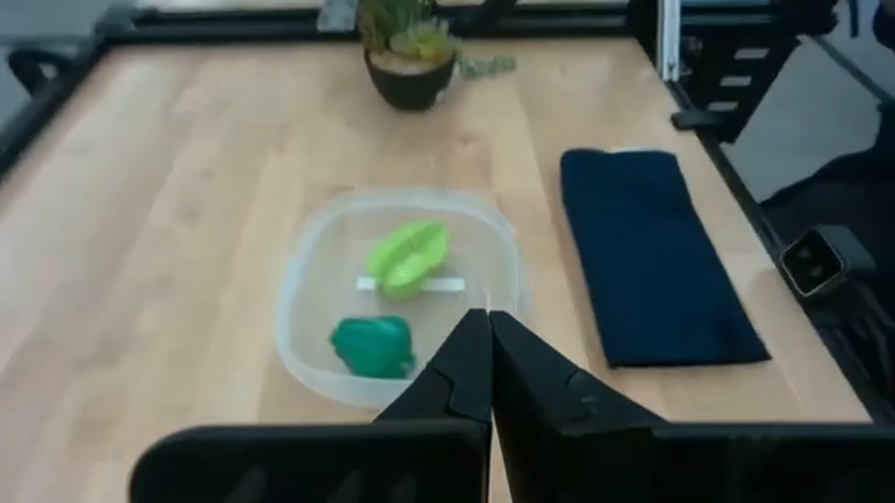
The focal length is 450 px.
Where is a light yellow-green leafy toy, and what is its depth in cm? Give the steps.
Pixel: (409, 256)
Edges: (392, 233), (429, 277)
Span in the image = sqrt((429 - 392)^2 + (277 - 233)^2) = 57 px
Real span: about 4.3 cm
Depth = focal length * real span / span in the image = 450 * 4.3 / 57 = 33.9 cm
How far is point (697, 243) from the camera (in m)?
0.384
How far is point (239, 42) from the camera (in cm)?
61.6
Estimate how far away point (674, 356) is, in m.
0.313
